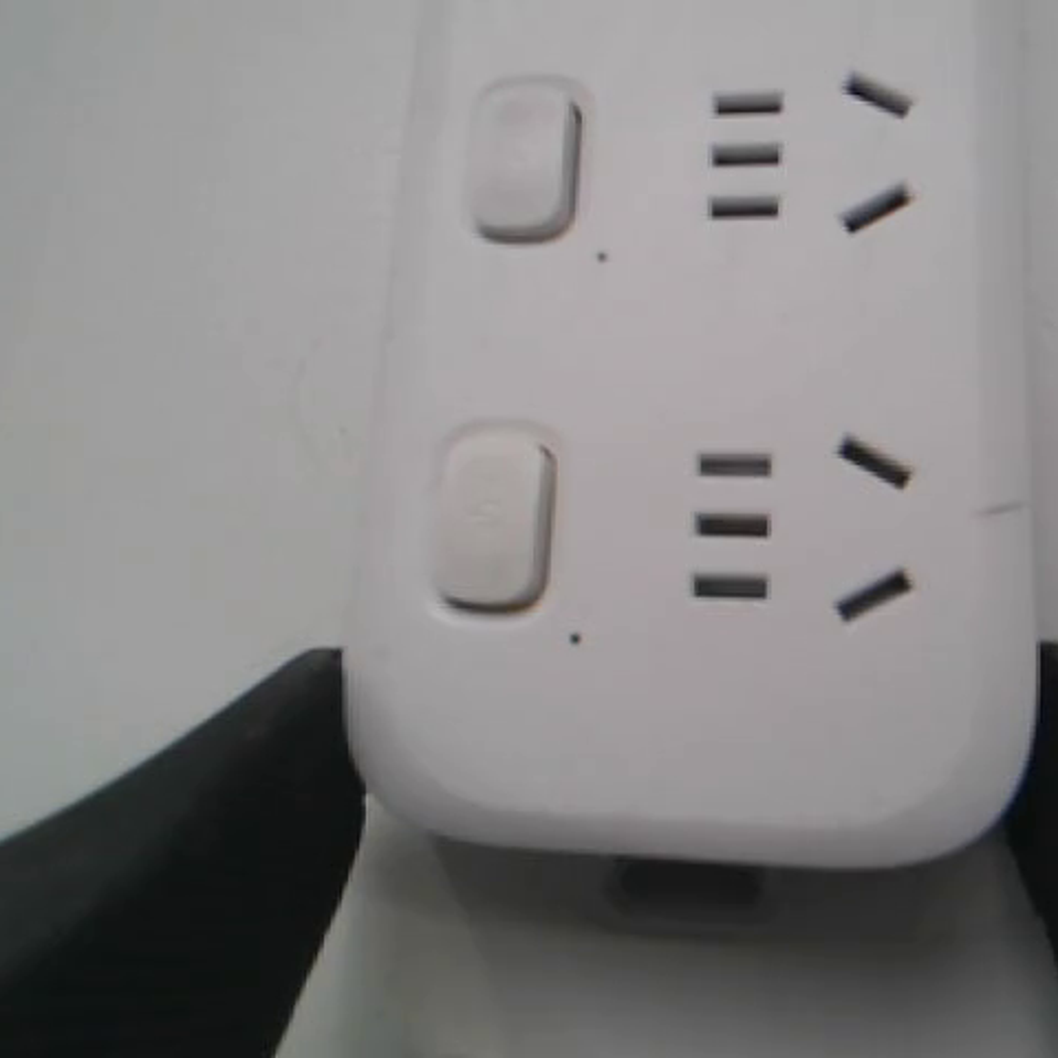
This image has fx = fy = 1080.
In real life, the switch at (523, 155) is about 0.019m long.
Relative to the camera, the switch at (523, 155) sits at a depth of 0.122m.
